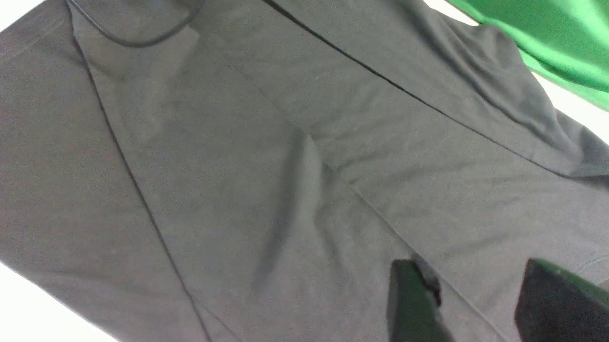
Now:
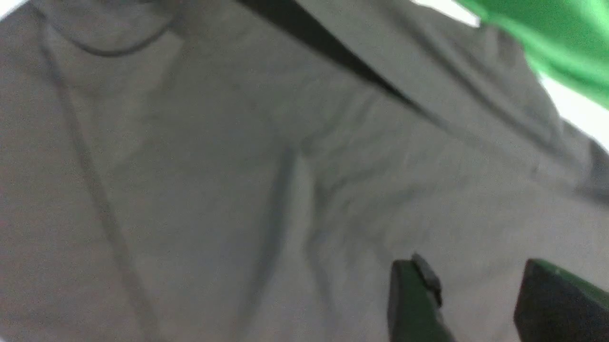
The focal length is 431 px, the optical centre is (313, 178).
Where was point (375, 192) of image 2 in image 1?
[379, 172]
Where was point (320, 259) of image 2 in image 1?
[328, 230]
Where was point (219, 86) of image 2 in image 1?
[234, 75]
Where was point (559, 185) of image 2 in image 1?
[552, 169]
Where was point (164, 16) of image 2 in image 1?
[183, 12]
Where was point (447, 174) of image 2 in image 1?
[446, 156]
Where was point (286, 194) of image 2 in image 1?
[297, 172]
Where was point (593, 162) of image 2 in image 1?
[584, 147]
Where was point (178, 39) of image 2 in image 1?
[195, 33]
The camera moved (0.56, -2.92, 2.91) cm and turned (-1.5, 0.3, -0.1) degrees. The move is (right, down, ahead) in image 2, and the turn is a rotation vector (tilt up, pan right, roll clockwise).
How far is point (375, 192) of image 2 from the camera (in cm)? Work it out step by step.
Same point in image 1: (379, 172)
Lens distortion: small
Corrected for the turn = (379, 172) rotated by (1.5, -0.3, 0.1) degrees = (377, 161)
Disparity in y = 161 - 192 = -31 px
Pixels from centre = 161 - 178 = -17 px
Depth = (focal length * move down - pixels from centre * move ahead) / disparity = (431 * (-2.92) - (-17) * 2.91) / (-31) = (-1258.52 - (-49.47)) / (-31) = -1209.05 / (-31) = 39.0 cm
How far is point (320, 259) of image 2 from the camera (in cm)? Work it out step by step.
Same point in image 1: (328, 230)
Lens distortion: small
Corrected for the turn = (328, 230) rotated by (1.5, -0.3, 0.1) degrees = (326, 219)
Disparity in y = 219 - 259 = -40 px
Pixels from centre = 219 - 178 = 41 px
Depth = (focal length * move down - pixels from centre * move ahead) / disparity = (431 * (-2.92) - 41 * 2.91) / (-40) = (-1258.52 - 119.31) / (-40) = -1377.83 / (-40) = 34.4 cm
